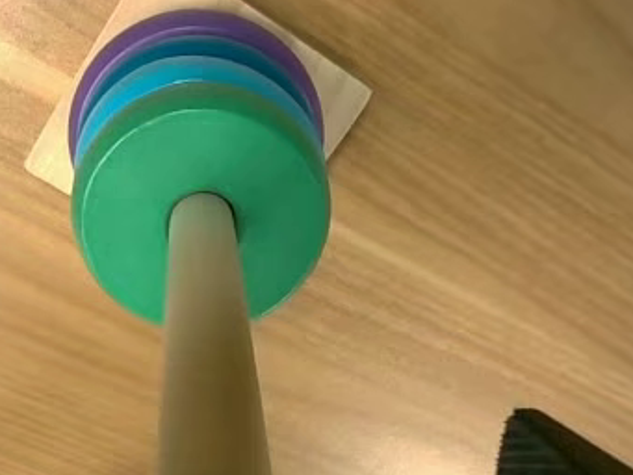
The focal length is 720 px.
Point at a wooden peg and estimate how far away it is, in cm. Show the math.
Pixel: (212, 425)
Endpoints: (162, 387), (258, 387)
Apparent size = 258 - 162 = 96 px
Real size: about 1.3 cm
Distance = focal length * real size / apparent size = 720 * 1.3 / 96 = 9.8 cm
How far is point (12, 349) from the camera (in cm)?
28.2
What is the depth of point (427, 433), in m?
0.31
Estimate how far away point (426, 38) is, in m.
0.25
